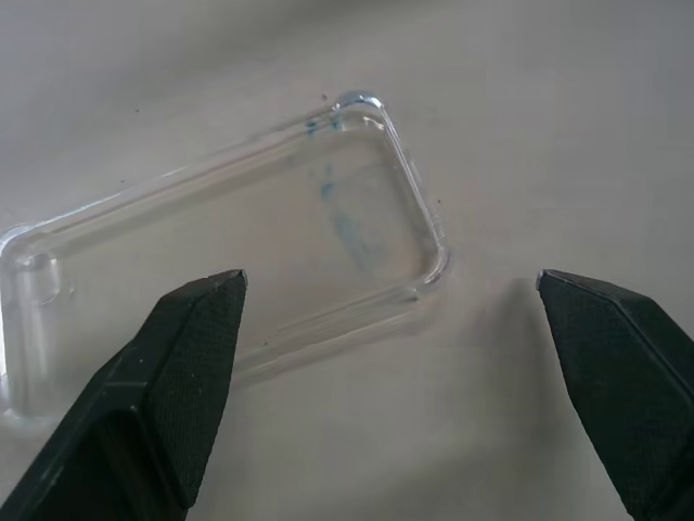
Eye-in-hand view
Q: How far into the scene is the spot at [288, 375], counting from the camera? Answer in a sentence.
A: Along the camera's viewing axis, the spot at [288, 375] is 10.4 cm out.
Q: Estimate depth: the spot at [164, 337]. Answer in a sentence.
A: The image puts the spot at [164, 337] at a depth of 6.6 cm.
Q: camera to the spot at [630, 478] distance pls
Answer in a sentence.
A: In camera coordinates, the spot at [630, 478] has a depth of 6.7 cm.
Q: Out of the spot at [648, 484] and the spot at [372, 117], which is closer in? Answer in a sentence.
A: Of the spot at [648, 484] and the spot at [372, 117], the one in front from the camera's view is the spot at [648, 484].
Q: What's the camera depth reading for the spot at [460, 111]? Answer in a sentence.
A: The estimated depth of the spot at [460, 111] from the camera is 11.8 cm.
